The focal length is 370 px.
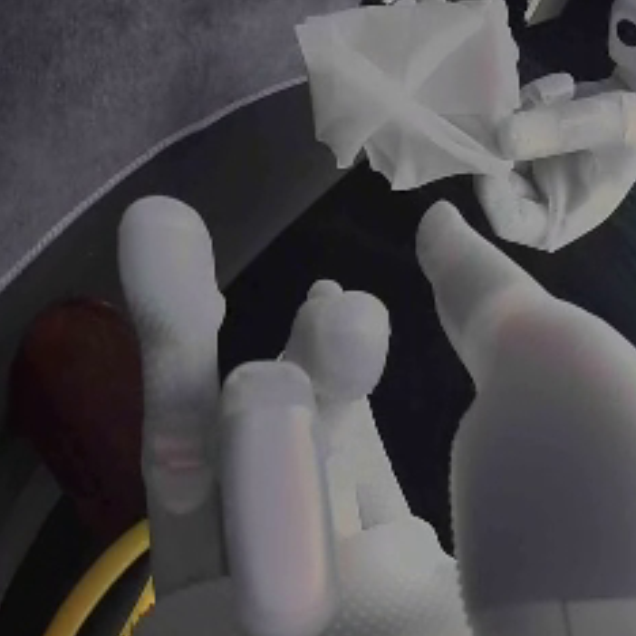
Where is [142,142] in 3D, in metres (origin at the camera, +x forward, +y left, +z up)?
(0.186, 0.098, 0.075)

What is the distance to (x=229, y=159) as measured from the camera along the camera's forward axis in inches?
10.15

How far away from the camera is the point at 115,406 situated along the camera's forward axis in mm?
168

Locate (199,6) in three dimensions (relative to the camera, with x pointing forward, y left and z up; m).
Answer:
(0.166, 0.069, 0.126)

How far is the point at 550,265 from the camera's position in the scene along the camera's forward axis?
3.557ft

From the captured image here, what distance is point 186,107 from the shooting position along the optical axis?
7.80 inches

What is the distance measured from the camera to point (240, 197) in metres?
0.295

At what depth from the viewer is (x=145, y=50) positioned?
15.7cm

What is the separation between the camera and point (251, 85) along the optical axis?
0.760 feet

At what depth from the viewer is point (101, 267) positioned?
0.206 meters

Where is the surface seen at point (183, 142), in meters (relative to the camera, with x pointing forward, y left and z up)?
(0.213, 0.085, 0.084)

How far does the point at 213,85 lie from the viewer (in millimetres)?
206
